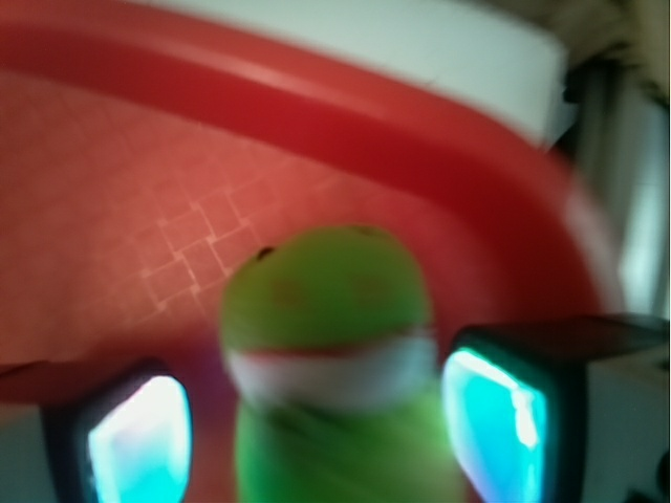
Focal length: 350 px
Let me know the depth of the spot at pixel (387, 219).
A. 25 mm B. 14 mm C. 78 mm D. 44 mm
C. 78 mm
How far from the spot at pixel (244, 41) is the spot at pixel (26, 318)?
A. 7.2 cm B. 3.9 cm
A. 7.2 cm
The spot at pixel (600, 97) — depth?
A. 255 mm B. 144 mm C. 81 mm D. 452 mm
C. 81 mm
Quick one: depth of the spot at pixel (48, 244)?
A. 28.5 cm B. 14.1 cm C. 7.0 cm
C. 7.0 cm
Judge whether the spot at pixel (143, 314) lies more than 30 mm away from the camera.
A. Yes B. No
A. Yes
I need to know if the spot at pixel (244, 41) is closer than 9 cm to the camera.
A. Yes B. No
A. Yes
